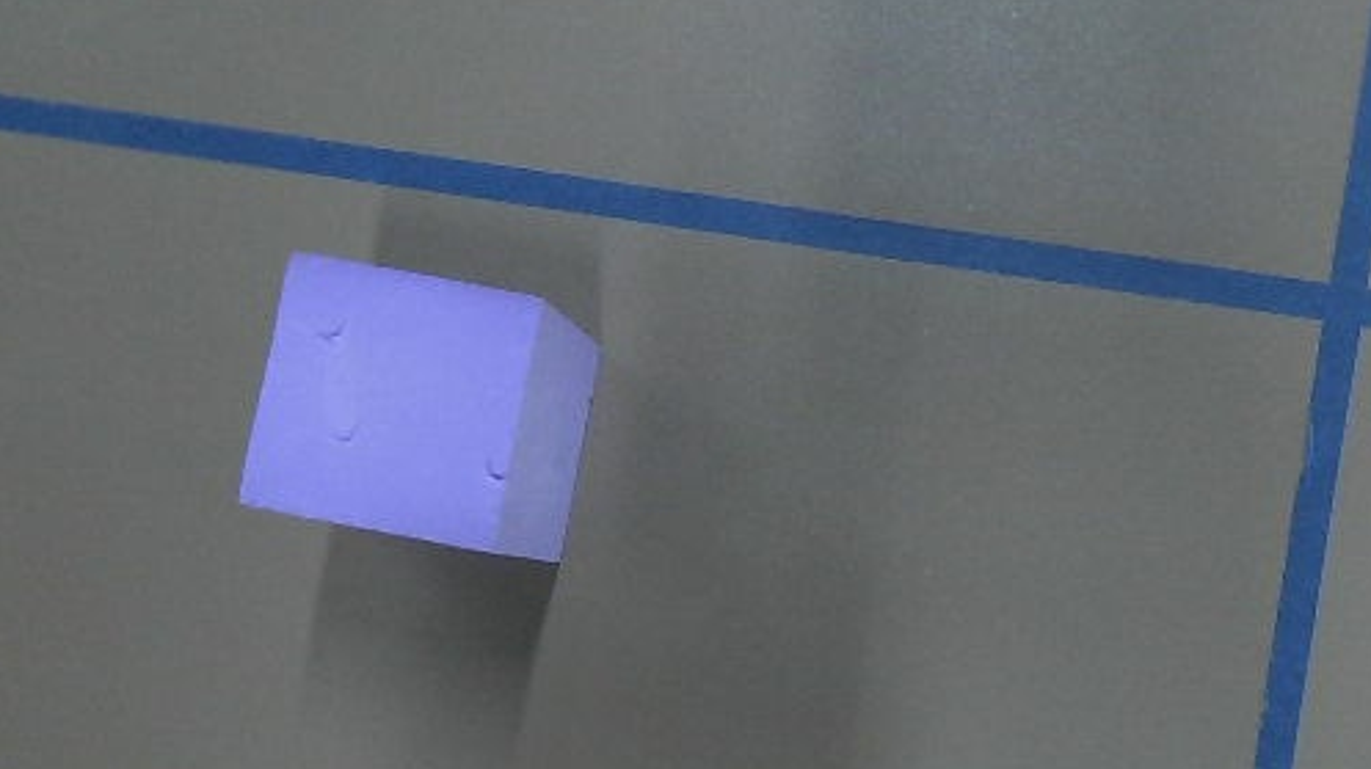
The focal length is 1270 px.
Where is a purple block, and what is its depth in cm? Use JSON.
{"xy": [423, 398], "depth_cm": 29.0}
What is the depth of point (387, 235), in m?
0.355
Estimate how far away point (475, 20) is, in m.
0.356
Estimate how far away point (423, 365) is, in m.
0.290
